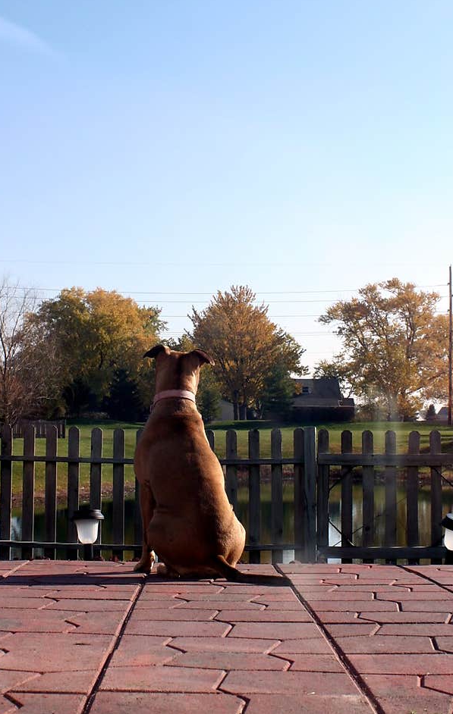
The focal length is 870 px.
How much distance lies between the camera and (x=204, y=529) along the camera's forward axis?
19.4 ft

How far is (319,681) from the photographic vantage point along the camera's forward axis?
3.44 meters

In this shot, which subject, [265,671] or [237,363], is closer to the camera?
[265,671]

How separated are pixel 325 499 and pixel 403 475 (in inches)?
725

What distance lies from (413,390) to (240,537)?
45488 millimetres

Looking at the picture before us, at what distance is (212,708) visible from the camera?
10.1 feet

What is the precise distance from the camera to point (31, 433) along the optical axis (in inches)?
329

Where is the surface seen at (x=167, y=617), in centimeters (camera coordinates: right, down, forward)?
(-31, 138, 464)

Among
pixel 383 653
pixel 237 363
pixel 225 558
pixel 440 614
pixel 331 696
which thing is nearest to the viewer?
pixel 331 696

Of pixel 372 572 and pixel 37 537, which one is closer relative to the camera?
pixel 372 572

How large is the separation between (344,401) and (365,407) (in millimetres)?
15093

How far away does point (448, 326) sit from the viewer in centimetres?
5128

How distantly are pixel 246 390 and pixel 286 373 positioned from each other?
12.4 feet

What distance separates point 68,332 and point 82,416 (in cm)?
667

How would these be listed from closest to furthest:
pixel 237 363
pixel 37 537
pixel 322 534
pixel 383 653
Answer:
pixel 383 653, pixel 322 534, pixel 37 537, pixel 237 363

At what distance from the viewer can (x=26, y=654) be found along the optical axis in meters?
3.78

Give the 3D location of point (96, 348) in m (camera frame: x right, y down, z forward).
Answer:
(-8.69, -0.58, 58.10)

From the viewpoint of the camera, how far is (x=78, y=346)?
5784 centimetres

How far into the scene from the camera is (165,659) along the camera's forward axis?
3742 mm

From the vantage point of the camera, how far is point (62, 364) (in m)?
48.9

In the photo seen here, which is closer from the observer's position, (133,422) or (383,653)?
(383,653)

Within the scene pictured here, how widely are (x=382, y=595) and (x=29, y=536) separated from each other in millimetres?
4226

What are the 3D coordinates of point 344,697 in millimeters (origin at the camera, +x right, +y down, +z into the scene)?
(428, 1241, 3213)
